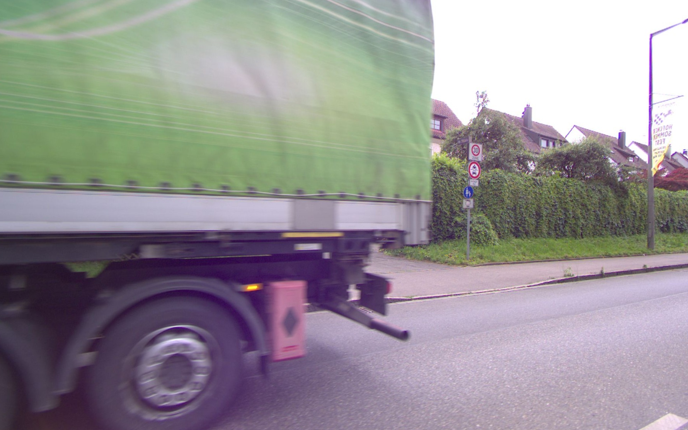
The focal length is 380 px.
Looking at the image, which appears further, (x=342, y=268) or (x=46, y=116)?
(x=342, y=268)

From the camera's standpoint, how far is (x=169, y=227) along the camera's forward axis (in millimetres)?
2500

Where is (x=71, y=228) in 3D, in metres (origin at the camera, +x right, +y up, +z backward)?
(-1.56, -0.08, -2.21)

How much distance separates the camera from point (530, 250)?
14.7 m

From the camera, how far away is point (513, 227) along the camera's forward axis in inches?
670

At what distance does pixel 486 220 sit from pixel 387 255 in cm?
1249

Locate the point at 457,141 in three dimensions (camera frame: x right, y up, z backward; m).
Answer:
(1.16, 0.73, -3.87)

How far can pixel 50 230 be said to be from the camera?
7.22 feet

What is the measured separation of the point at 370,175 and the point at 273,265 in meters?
1.17

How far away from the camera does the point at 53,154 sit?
223 cm

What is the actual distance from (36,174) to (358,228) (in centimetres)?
221

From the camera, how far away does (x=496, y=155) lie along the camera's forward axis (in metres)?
18.2

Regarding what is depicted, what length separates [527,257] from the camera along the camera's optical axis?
1399 cm

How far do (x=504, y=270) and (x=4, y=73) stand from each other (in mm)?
11553

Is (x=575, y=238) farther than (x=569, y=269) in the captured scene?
Yes

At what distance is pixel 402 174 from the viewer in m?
3.54

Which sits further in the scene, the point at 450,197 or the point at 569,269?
the point at 569,269

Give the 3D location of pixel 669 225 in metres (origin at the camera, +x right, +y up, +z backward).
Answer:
(22.23, -0.65, -25.59)

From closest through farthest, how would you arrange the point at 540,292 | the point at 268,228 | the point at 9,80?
1. the point at 9,80
2. the point at 268,228
3. the point at 540,292

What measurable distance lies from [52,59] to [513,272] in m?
11.4

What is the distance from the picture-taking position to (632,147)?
177ft

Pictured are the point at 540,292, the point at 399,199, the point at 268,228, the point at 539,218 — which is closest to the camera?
the point at 268,228

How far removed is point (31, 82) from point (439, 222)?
326 cm
